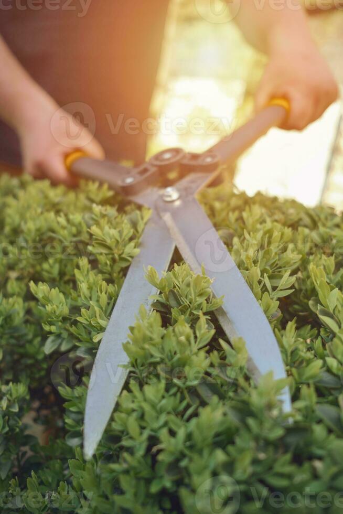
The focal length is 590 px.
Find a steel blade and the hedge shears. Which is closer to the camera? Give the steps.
Steel blade: at (119, 331), depth: about 51.1 cm
Hedge shears: at (194, 248), depth: about 56.8 cm
Comparison: 51.1 < 56.8
Closer to the camera: steel blade
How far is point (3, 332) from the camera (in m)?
0.61
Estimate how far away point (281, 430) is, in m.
0.42
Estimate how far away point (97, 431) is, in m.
0.47
